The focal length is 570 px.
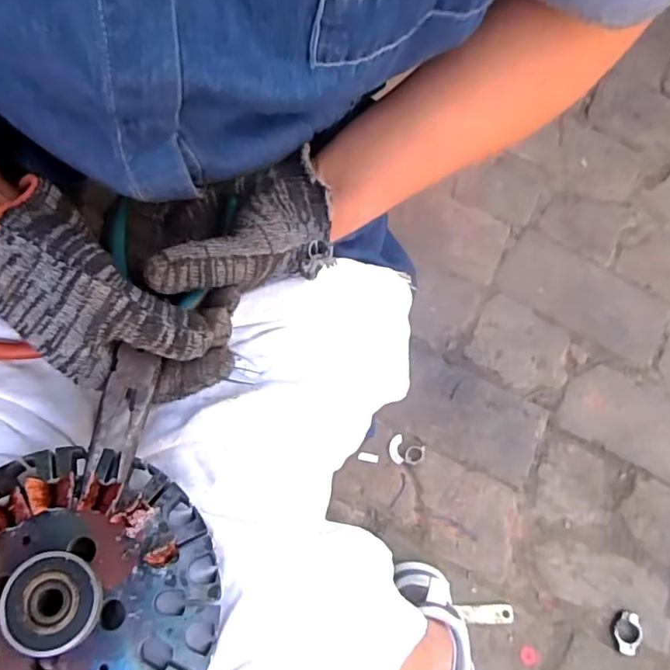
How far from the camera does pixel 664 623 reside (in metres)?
0.739

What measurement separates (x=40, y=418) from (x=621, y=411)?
74.8cm

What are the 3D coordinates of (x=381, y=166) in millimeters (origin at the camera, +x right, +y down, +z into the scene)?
(27, -104, 358)

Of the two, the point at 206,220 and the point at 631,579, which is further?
the point at 631,579

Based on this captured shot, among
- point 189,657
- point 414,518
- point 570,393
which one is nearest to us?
point 189,657

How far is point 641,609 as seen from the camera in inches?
29.03

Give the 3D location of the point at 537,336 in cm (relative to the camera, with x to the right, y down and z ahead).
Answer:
(27.2, 0.2, 82.4)

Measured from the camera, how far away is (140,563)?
10.38 inches

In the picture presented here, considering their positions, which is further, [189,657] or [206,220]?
[206,220]

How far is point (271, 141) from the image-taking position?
12.93 inches

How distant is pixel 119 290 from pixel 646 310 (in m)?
0.810

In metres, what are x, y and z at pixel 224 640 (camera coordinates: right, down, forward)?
(-0.053, 0.144, 0.268)

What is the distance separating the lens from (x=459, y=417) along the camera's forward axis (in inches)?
31.26

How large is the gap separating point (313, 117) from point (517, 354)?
568mm

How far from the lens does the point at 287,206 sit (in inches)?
13.03

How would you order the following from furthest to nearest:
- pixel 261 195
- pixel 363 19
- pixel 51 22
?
1. pixel 261 195
2. pixel 363 19
3. pixel 51 22

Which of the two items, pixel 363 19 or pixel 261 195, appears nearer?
pixel 363 19

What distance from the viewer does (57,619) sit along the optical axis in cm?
22.4

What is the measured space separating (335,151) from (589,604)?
64.8cm

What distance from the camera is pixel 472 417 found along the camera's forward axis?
2.609 ft

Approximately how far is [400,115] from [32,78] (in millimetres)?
219

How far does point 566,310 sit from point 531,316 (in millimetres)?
51

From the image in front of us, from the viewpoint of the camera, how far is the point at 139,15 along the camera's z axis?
0.651 ft
